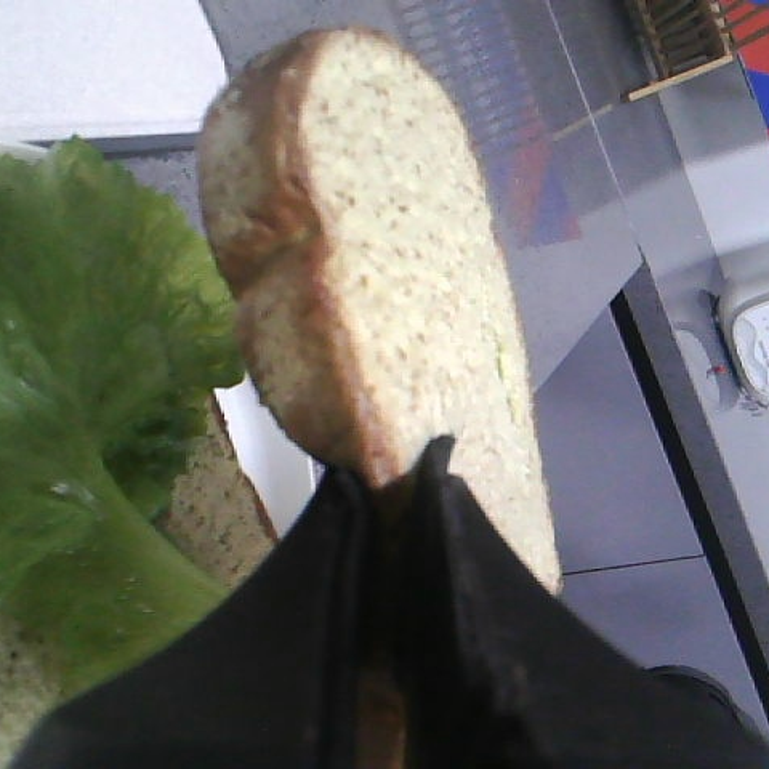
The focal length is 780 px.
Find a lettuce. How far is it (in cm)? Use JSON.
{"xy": [58, 305], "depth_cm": 19.7}
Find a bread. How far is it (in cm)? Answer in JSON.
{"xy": [346, 217], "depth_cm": 11.2}
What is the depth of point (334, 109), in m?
0.12
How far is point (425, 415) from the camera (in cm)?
12.2
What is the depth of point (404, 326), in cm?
12.1
